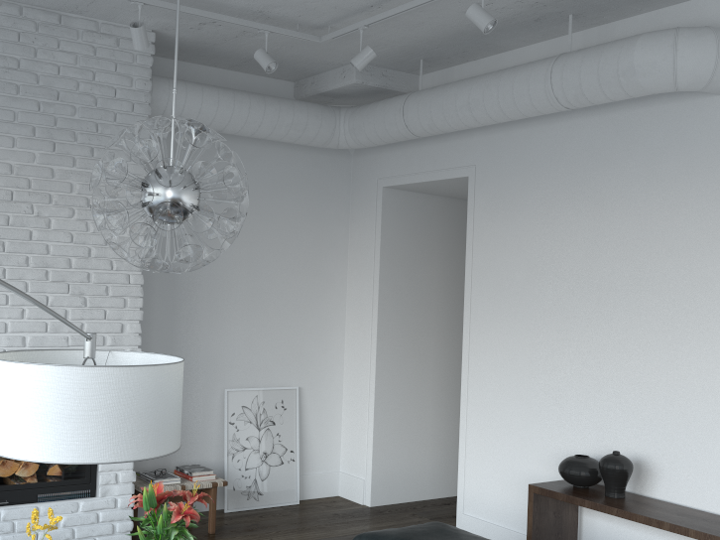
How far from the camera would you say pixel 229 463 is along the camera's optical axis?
6360 mm

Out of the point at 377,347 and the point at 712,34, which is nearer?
the point at 712,34

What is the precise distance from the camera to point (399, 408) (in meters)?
6.88

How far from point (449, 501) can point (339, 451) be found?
0.95 meters

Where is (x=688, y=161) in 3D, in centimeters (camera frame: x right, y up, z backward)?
(170, 56, -469)

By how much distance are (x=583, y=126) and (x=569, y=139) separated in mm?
118

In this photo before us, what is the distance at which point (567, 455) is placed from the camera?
523 centimetres

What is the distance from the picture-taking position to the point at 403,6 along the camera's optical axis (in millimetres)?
4712

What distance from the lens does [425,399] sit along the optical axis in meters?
7.04

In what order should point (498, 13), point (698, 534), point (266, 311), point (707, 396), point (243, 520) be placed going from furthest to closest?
point (266, 311)
point (243, 520)
point (498, 13)
point (707, 396)
point (698, 534)

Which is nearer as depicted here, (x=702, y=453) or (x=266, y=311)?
(x=702, y=453)

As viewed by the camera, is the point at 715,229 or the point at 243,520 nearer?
the point at 715,229

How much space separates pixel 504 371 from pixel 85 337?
4065mm

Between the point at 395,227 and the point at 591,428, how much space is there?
2.37 metres

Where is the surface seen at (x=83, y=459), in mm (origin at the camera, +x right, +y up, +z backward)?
(-565, -387, -1767)

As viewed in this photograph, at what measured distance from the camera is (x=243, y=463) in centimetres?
643

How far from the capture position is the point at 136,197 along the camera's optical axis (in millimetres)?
2810

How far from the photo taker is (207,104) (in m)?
5.79

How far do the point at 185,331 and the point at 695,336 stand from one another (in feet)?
11.0

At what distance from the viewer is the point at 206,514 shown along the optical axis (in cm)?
623

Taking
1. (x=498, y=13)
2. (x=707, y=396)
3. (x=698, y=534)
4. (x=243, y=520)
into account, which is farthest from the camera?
(x=243, y=520)

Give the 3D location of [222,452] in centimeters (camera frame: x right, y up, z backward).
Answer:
(-101, -134, -641)

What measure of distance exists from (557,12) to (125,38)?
8.43 feet
